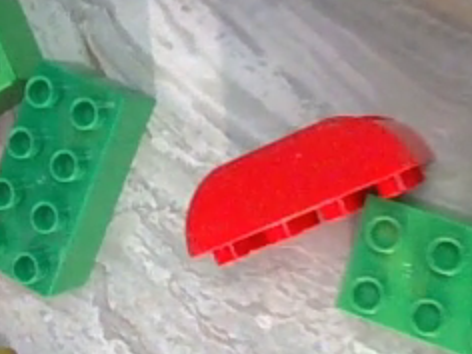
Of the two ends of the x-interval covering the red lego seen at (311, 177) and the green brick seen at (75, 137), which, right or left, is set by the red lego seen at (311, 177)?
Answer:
right
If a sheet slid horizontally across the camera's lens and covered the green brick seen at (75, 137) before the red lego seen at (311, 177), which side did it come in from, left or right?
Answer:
left
